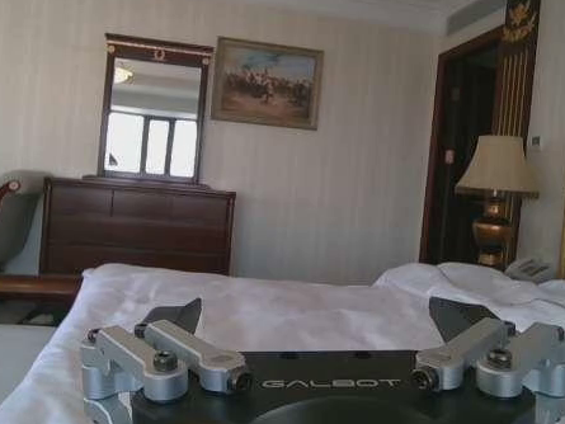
Measured in 3D, the distance from the spot at pixel (80, 48) to the spot at pixel (293, 205) is 1.88 m.
The distance between the lens and the spot at pixel (20, 27) is 3.38 m.
Of the spot at pixel (59, 251) and the spot at pixel (462, 196), nearest the camera position is the spot at pixel (59, 251).
